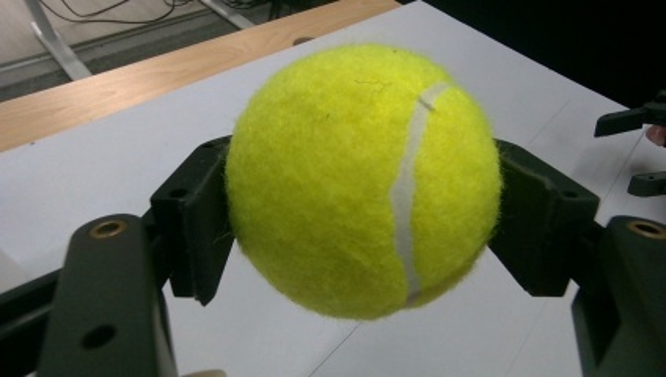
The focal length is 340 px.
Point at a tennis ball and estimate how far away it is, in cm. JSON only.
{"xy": [363, 184], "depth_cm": 5.4}
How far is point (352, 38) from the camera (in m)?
0.490
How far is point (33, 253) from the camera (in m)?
0.236
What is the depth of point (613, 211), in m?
0.346
